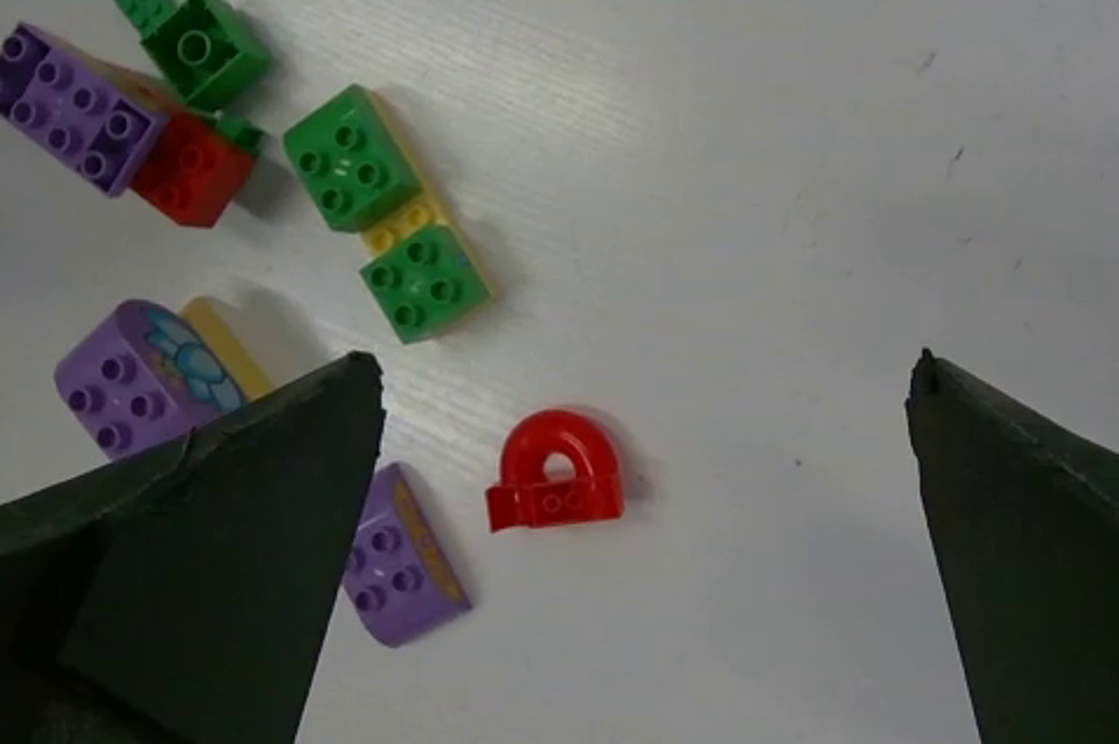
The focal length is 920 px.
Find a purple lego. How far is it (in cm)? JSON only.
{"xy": [43, 85], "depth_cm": 30.7}
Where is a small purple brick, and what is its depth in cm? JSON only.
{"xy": [122, 384], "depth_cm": 30.5}
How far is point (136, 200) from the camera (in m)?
0.368
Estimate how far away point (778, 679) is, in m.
0.334
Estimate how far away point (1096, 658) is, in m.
0.082
